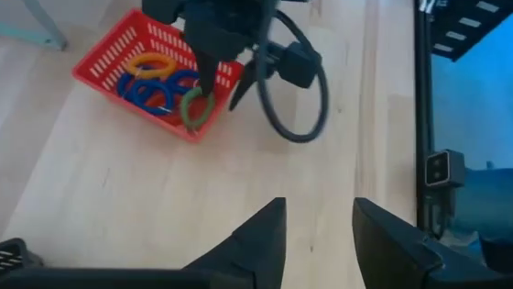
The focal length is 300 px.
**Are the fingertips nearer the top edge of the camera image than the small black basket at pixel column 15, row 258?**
yes

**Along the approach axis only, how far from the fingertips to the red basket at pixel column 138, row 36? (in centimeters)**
30.4

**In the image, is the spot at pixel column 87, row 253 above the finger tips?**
no

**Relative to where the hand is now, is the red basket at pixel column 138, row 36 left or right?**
left

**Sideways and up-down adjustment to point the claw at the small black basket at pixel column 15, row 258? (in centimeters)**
left: 25.7; down: 11.6

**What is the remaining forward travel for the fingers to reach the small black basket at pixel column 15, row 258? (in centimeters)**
11.9

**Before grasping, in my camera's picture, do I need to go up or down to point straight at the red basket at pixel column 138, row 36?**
up

